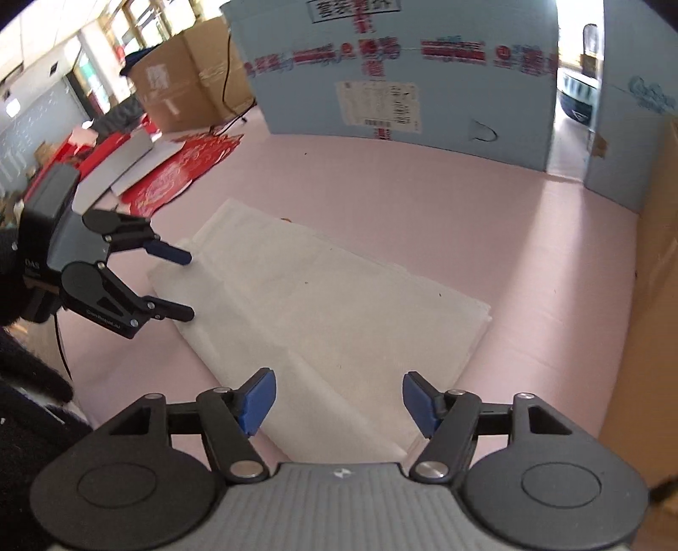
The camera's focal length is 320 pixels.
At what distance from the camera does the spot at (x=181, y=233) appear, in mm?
397 mm

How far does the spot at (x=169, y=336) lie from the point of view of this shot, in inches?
11.4 in

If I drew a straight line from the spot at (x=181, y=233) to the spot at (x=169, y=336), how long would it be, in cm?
17.6 cm

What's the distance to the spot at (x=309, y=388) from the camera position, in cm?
22.7 cm

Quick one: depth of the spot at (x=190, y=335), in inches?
11.1 in

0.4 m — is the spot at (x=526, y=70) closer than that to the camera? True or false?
true

